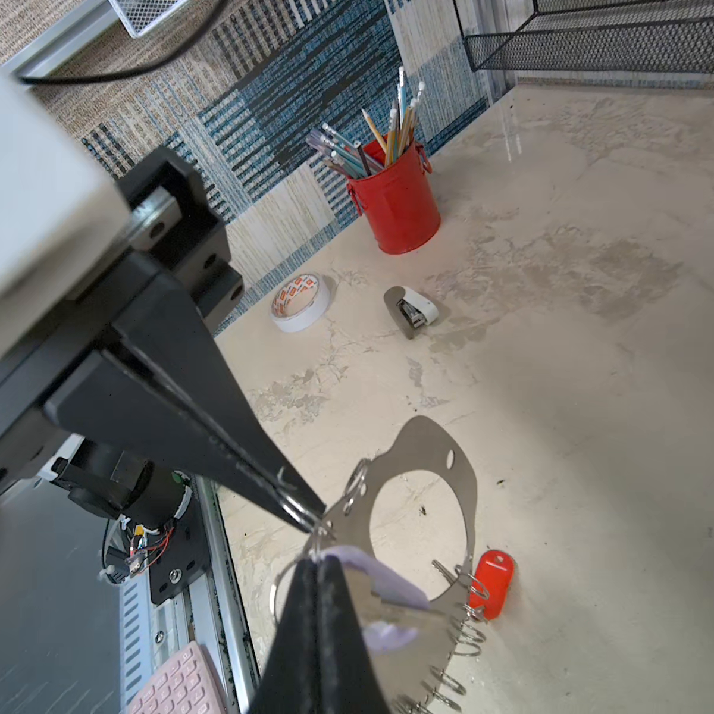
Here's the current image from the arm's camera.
Ignore everything else; how wide is the white tape roll at [300, 303] in inches?
Answer: 3.4
Can you estimate how far the white tape roll at [300, 303] is from the red key at [495, 566] in inches?
Answer: 15.2
How far away does the white tape roll at [300, 303] sit from the point where this was shot in inches?
Answer: 22.5
